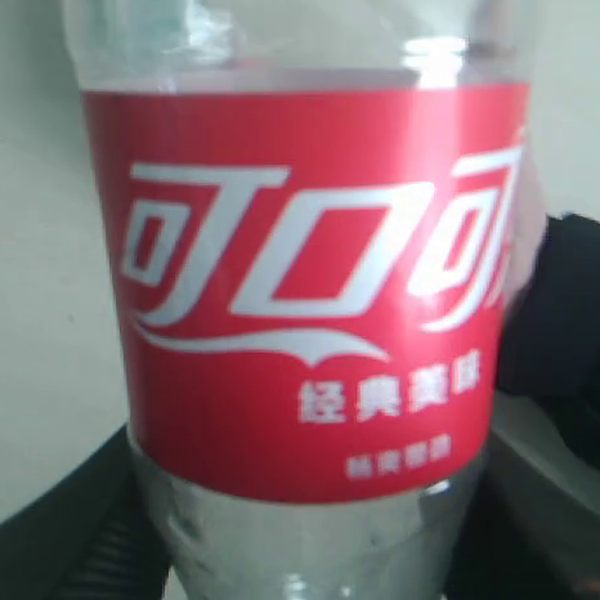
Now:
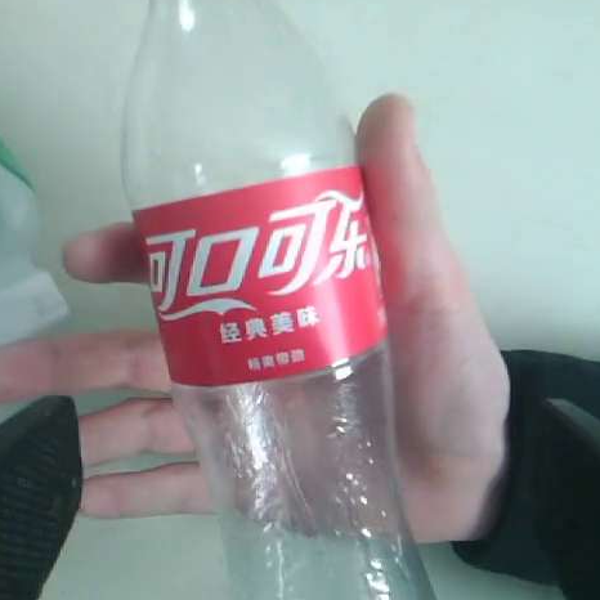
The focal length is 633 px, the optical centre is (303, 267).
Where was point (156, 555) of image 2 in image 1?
hidden
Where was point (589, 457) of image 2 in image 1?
on the gripper
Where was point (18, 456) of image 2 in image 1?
on the gripper
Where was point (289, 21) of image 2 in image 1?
out of view
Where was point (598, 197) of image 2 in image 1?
out of view
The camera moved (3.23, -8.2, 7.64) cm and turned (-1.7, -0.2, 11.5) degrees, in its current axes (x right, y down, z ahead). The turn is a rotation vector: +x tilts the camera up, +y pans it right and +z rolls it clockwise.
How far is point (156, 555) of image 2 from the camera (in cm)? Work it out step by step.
Same point in image 1: hidden, so can't triangulate
Estimated depth ≈ 27.7 cm
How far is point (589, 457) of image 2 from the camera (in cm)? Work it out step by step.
Same point in image 1: it moves with the camera, so can't triangulate
Estimated depth ≈ 9.8 cm
